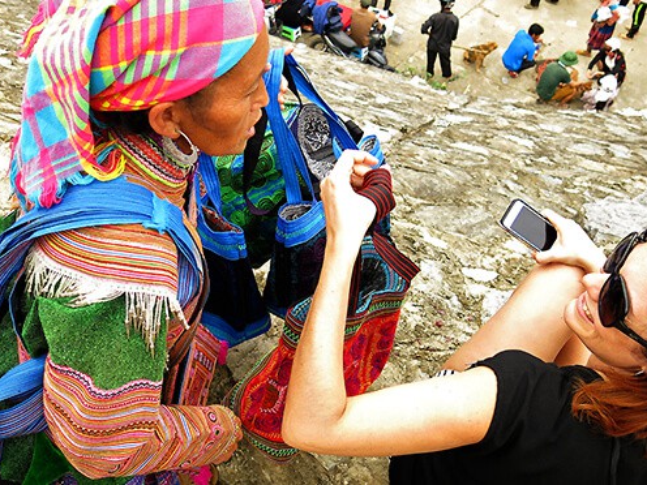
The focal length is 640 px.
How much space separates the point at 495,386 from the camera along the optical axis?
1660 mm

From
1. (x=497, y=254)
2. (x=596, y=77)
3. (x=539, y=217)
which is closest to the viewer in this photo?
(x=539, y=217)

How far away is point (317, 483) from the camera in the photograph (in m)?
2.42

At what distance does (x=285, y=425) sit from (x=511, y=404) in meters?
0.59

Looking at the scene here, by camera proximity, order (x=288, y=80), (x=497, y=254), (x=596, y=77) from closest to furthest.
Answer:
(x=288, y=80), (x=497, y=254), (x=596, y=77)

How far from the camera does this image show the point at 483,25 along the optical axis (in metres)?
11.3

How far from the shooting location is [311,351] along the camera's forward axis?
1652 mm

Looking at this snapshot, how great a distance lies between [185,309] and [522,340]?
122 cm

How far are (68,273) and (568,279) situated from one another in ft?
5.64

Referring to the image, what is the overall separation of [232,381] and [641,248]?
164 cm

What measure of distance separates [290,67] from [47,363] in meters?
1.14

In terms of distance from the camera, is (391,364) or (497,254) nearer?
(391,364)

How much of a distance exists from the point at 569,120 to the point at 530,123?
2.10 feet

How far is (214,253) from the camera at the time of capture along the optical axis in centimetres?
205

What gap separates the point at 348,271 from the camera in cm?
170

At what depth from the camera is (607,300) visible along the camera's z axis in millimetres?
1793

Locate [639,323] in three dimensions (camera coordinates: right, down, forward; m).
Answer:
(0.83, 0.21, 1.69)

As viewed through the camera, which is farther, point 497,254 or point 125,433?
point 497,254

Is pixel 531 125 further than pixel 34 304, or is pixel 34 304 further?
pixel 531 125

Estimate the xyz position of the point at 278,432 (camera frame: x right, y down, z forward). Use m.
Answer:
(-0.15, 0.63, 2.12)

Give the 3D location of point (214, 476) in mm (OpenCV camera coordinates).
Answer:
(-406, 873, 2396)

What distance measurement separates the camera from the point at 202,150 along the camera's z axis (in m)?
1.64

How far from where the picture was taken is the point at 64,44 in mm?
1320
